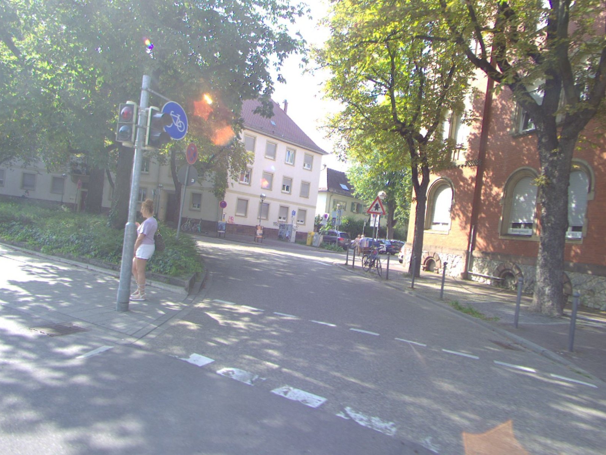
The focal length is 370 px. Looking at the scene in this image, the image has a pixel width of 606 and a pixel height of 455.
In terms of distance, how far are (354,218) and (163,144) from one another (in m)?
50.3

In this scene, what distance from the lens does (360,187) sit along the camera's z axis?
4792cm

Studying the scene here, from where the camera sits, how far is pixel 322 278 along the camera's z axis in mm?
12233

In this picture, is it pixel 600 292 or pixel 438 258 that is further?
pixel 438 258

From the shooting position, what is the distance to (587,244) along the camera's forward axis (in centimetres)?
1195

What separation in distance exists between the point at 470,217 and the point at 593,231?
18.1 feet

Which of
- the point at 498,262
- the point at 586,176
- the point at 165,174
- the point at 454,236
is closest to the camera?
the point at 586,176

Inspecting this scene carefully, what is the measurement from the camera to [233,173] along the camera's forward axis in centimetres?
2976

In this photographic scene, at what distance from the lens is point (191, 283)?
776 centimetres

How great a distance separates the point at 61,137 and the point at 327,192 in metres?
40.5

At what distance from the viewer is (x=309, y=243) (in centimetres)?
3394

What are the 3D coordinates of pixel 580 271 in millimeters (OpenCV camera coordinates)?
(9000, 1364, 11996)

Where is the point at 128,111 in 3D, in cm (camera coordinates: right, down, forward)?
(-257, -164, 557)

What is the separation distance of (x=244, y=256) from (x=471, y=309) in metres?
10.0

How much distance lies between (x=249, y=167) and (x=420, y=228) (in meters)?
24.3

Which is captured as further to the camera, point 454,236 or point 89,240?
point 454,236

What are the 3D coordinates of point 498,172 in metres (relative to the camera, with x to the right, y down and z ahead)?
(8.42, -2.26, 16.11)

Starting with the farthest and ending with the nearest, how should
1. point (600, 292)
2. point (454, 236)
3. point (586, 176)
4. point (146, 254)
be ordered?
point (454, 236)
point (586, 176)
point (600, 292)
point (146, 254)

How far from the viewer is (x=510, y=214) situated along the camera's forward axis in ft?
50.7

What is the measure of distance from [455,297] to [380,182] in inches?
1319

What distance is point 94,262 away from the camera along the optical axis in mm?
8676

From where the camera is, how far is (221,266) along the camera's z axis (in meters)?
12.3

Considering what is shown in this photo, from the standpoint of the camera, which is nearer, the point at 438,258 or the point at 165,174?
the point at 438,258
